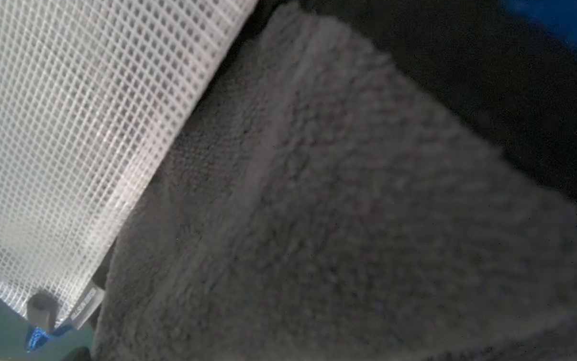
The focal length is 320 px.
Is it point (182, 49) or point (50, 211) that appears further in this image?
point (50, 211)

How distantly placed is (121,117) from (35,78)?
0.095 feet

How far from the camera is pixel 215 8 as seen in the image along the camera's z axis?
0.070 metres

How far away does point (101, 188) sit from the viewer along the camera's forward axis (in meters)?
0.092

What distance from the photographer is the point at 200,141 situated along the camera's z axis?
3.28 inches

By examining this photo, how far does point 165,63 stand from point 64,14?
29mm

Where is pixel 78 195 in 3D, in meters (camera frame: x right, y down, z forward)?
(-0.068, 0.004, 0.095)

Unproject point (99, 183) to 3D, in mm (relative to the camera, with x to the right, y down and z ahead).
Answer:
(-59, 1, 92)

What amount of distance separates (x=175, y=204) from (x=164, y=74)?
32 millimetres

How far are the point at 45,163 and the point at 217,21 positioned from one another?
7.2 cm

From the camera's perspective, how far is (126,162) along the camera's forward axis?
0.088 meters

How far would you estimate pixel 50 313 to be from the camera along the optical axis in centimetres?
11.5

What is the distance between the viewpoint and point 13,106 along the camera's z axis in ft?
0.287

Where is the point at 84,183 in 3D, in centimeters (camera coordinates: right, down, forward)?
(-6.5, 0.1, 9.3)

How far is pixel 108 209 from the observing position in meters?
0.094

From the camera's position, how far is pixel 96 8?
0.237 ft

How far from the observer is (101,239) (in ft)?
0.326

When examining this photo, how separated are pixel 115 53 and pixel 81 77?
0.047 feet

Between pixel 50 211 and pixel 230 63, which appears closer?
pixel 230 63

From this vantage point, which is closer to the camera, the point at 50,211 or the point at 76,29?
the point at 76,29
